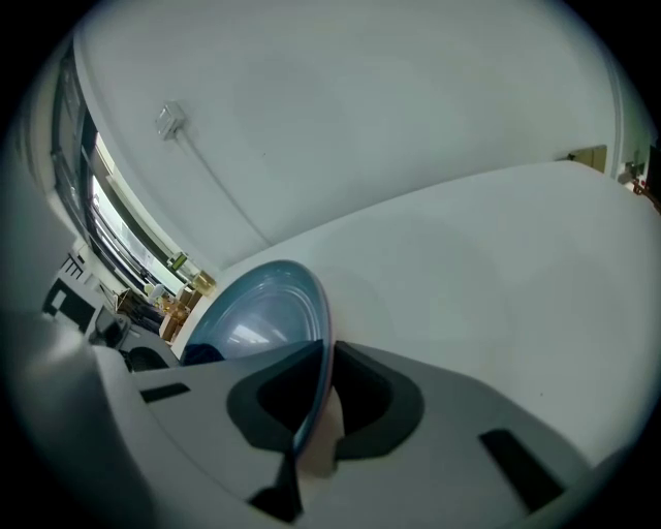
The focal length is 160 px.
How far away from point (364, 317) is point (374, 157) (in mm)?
348

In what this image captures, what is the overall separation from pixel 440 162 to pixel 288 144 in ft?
1.202

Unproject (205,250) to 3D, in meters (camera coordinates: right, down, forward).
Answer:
(-0.530, -0.063, 0.527)

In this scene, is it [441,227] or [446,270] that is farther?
[441,227]

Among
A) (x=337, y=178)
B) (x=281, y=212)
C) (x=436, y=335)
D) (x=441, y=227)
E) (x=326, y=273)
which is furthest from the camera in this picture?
(x=281, y=212)

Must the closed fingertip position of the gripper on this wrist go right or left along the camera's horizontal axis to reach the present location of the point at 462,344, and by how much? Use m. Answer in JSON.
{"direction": "right", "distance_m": 0.119}

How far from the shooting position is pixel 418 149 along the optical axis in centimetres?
28.7

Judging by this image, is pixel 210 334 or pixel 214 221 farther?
pixel 214 221

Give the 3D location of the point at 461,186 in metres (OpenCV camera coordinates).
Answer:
(0.237, -0.150, 0.228)

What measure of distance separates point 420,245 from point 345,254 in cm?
11.9

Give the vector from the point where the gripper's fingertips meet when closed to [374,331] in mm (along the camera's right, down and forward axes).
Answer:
(49, 17, 52)

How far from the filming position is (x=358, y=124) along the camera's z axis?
10.63 inches

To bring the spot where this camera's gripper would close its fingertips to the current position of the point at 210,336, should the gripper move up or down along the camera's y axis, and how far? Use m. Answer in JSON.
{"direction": "down", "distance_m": 0.048}

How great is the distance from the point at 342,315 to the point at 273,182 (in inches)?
14.81

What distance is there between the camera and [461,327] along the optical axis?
0.116 metres

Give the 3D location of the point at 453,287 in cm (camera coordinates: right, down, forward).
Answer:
(12.6, 2.3, 14.2)

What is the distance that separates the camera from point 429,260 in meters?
0.177

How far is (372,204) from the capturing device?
1.287 feet

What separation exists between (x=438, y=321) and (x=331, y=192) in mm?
368

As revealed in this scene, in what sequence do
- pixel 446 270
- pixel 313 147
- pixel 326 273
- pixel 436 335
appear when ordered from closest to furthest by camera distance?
pixel 436 335
pixel 446 270
pixel 326 273
pixel 313 147

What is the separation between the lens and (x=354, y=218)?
0.320 m

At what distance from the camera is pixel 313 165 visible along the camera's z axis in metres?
0.338

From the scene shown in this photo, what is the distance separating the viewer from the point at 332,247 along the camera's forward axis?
29.2 cm

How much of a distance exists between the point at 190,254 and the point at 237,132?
0.549 meters

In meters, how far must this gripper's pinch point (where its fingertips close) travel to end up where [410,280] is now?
0.123

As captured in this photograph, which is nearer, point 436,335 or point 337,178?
point 436,335

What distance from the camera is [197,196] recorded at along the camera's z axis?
1.256ft
